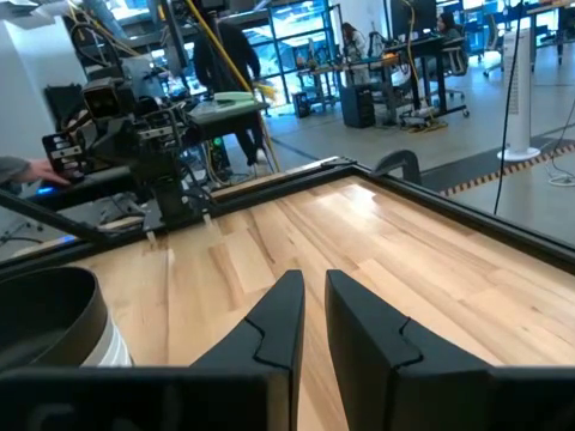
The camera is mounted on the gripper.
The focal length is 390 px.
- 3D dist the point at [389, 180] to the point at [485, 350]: 17.1 inches
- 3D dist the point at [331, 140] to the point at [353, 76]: 32.1 inches
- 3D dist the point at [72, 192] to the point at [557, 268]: 44.5 inches
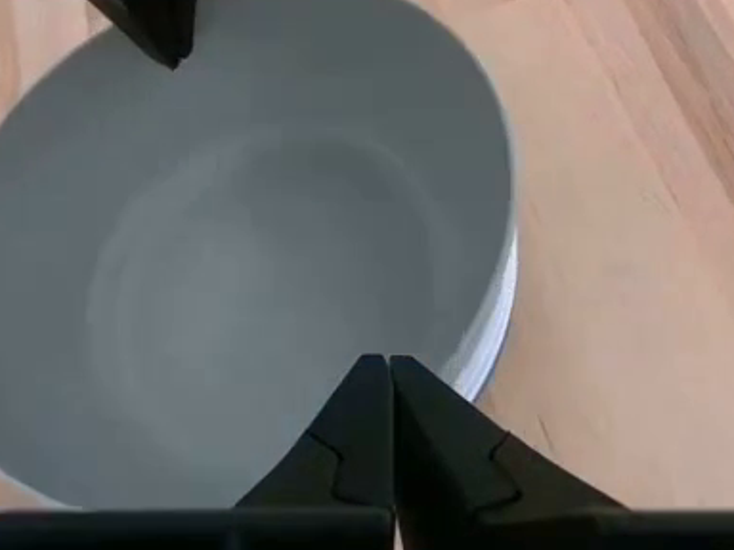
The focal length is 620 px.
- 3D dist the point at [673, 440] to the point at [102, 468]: 7.6 inches
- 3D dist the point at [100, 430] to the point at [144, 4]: 5.1 inches
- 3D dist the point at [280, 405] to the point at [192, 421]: 1.2 inches
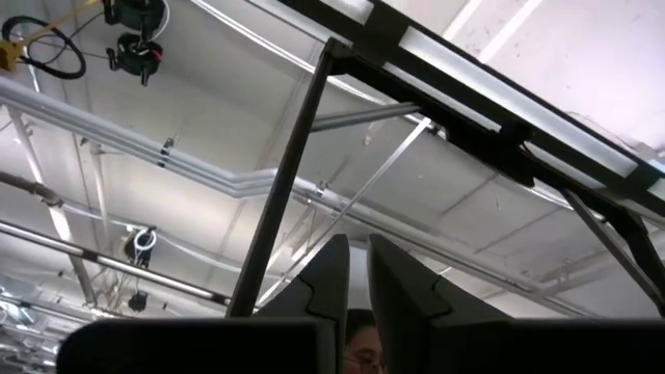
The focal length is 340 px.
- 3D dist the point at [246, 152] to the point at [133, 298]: 168.2 inches
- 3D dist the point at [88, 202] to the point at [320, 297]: 183.8 inches
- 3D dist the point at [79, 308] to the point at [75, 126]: 195.4 inches
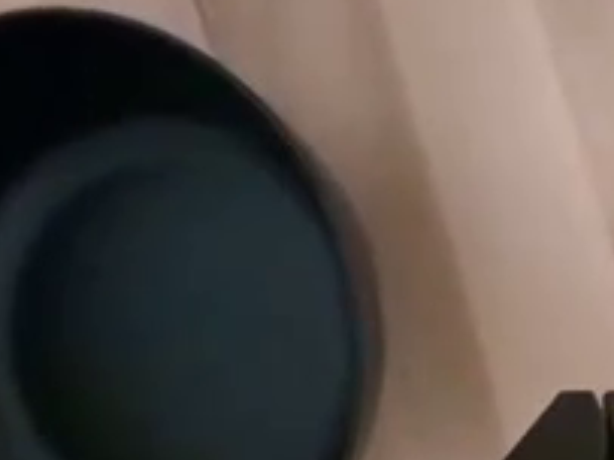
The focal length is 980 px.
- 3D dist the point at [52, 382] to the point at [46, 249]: 1.5 inches
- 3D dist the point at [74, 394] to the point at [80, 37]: 4.2 inches
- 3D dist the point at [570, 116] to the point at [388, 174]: 2.0 inches
